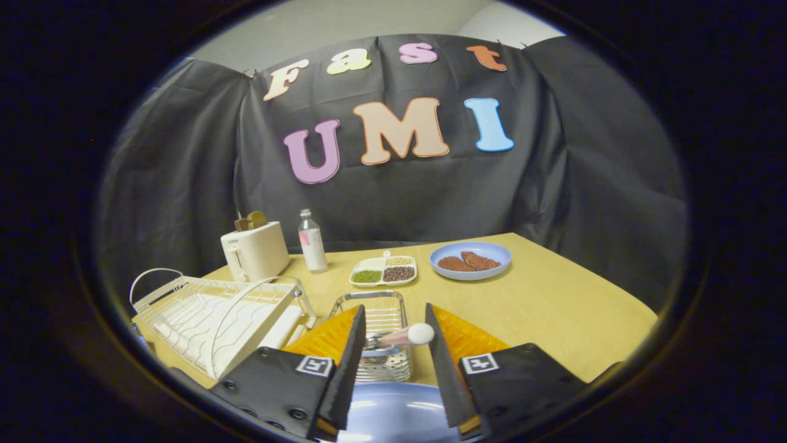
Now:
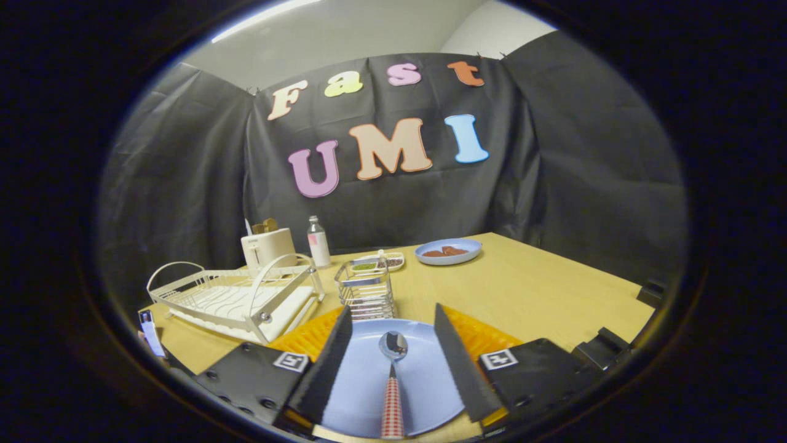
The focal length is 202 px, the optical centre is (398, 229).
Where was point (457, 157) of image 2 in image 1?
[478, 144]
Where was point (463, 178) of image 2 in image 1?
[484, 169]
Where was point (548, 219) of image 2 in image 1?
[571, 221]
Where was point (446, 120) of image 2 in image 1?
[466, 103]
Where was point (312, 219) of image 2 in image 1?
[304, 213]
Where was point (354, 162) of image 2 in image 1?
[358, 144]
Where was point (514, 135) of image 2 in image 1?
[540, 125]
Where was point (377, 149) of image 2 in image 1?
[386, 130]
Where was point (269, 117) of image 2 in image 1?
[265, 97]
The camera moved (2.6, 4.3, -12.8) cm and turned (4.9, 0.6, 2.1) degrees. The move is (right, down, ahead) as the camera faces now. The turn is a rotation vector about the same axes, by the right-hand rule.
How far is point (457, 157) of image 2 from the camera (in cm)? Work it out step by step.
Same point in image 1: (478, 144)
Lens distortion: too large to triangulate
Depth ~ 88.1 cm
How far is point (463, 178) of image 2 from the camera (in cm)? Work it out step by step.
Same point in image 1: (484, 169)
Lens distortion: too large to triangulate
Depth ~ 88.9 cm
